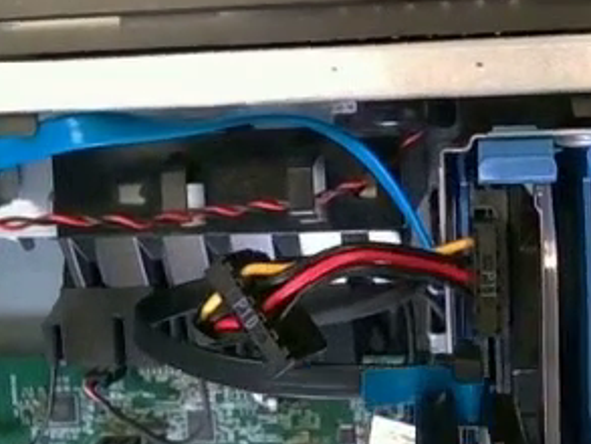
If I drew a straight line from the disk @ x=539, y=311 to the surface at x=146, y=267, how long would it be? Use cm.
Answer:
12.4
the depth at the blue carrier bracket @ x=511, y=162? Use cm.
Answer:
15.9
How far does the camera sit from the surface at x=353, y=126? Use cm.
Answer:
19.6
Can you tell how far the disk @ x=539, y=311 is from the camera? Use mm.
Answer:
172
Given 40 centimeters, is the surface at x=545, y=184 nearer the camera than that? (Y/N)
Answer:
Y
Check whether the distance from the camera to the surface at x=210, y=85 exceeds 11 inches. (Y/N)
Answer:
N
